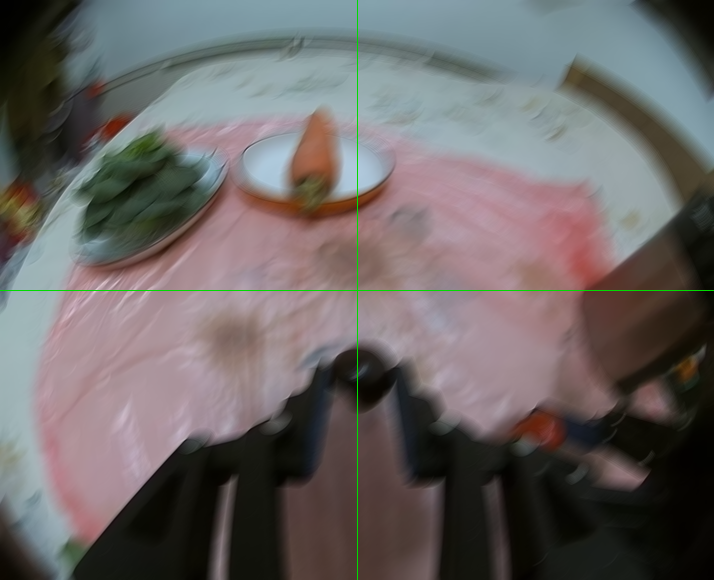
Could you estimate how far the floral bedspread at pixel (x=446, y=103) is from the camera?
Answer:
I'd say 55.0 centimeters.
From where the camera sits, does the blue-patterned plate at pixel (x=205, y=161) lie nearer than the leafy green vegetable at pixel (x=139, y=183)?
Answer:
no
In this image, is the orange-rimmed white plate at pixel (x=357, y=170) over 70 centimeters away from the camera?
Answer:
no
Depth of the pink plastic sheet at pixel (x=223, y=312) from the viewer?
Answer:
Maybe 17.1 centimeters.
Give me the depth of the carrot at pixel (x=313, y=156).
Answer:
Roughly 22.3 centimeters from the viewpoint.
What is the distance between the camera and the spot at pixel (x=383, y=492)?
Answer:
The spot at pixel (x=383, y=492) sits about 13.1 centimeters away.
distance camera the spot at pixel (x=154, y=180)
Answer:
Depth: 16.6 centimeters.
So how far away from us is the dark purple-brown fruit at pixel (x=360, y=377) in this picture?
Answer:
Roughly 11.1 centimeters from the viewpoint.
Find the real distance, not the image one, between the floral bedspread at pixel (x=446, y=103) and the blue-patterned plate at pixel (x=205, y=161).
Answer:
It comes to 61.7 centimeters.
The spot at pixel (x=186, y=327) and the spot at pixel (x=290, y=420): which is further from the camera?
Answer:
The more distant is the spot at pixel (x=186, y=327).
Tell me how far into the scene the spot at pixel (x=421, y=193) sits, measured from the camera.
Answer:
The spot at pixel (x=421, y=193) sits about 28.6 centimeters away.
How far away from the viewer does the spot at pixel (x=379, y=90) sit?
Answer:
It's about 52.2 centimeters away.
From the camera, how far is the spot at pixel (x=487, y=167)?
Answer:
It's 33.1 centimeters away.
